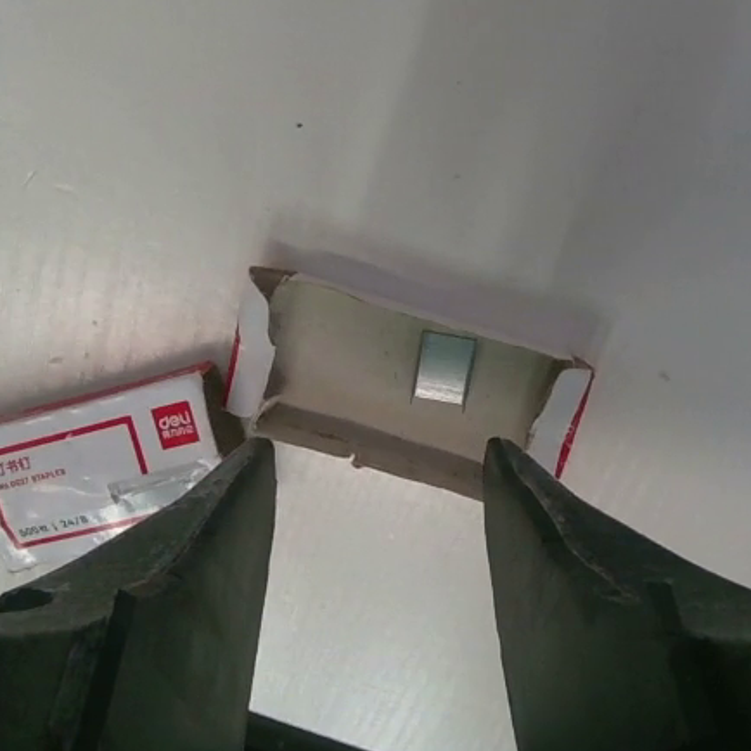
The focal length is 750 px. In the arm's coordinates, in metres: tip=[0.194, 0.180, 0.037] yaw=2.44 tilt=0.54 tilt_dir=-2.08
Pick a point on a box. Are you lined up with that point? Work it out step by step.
Box: pixel (327, 340)
Going straight down, the gripper lands at: (391, 394)
Offset right in the picture ≈ -0.015 m
Offset up in the picture ≈ 0.013 m
Picture right, in the arm's axes = (cos(yaw), sin(yaw)) = (cos(2.44), sin(2.44)) = (-0.764, 0.645)
Picture up, in the arm's axes = (-sin(yaw), cos(yaw)) = (-0.645, -0.764)
Move = offset right * picture right + offset up * picture up = -0.015 * (-0.764, 0.645) + 0.013 * (-0.645, -0.764) = (0.003, -0.020) m
Goal = tip + move = (0.194, 0.180) + (0.003, -0.020) = (0.197, 0.160) m
Length of the move = sqrt(0.003^2 + (-0.020)^2) = 0.02022 m
Lined up (within 0.02 m)? 0.02022 >= 0.02, so no
